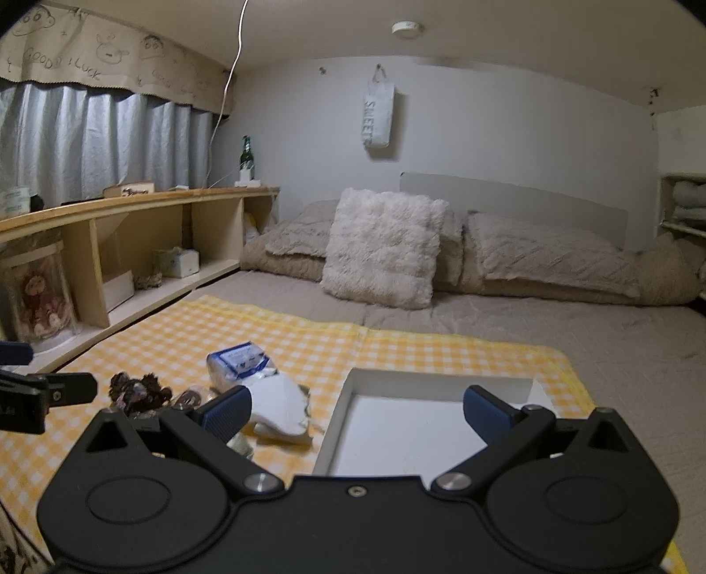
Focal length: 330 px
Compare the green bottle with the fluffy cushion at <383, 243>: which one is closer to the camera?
fluffy cushion
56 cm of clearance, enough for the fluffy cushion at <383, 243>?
yes
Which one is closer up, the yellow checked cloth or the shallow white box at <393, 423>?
shallow white box
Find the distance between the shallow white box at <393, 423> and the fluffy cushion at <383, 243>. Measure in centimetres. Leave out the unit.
61.7
